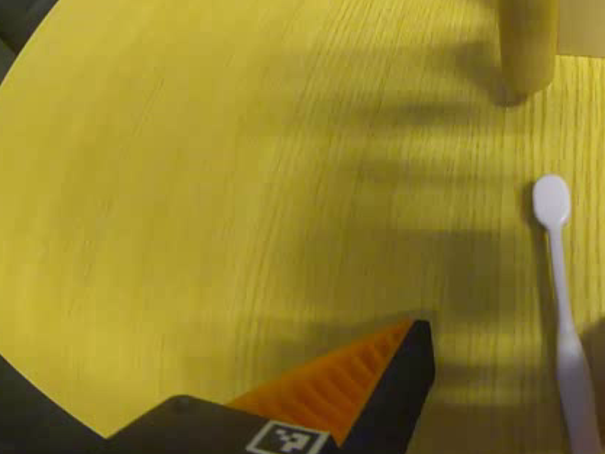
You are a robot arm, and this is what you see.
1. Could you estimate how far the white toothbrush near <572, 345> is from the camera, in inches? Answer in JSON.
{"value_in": 5.3}
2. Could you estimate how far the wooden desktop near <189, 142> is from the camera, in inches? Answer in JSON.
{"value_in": 10.0}
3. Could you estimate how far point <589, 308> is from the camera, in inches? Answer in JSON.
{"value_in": 5.4}
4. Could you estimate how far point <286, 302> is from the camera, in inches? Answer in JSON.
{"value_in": 7.7}
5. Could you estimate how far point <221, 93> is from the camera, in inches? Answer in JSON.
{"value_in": 10.1}
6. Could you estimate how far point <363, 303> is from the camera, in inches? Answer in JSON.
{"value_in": 7.1}
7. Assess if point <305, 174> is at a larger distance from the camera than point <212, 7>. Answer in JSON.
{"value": false}
